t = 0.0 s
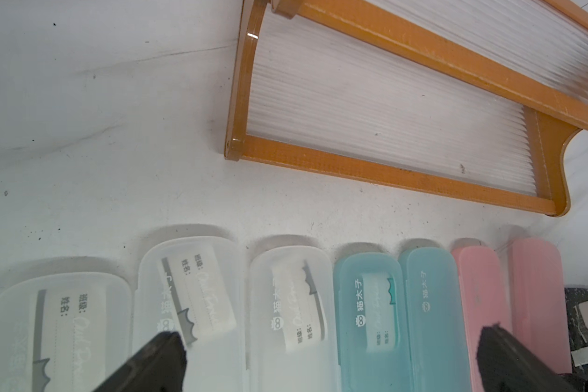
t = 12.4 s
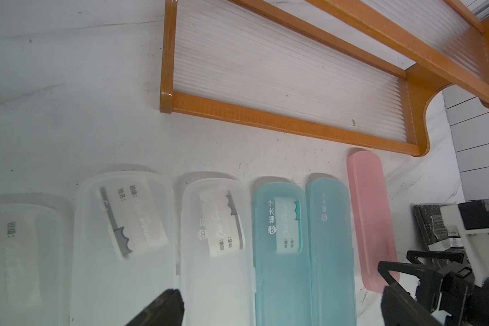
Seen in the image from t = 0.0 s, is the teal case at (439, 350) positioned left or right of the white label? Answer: Right.
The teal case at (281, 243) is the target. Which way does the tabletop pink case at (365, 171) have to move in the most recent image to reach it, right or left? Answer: Left.
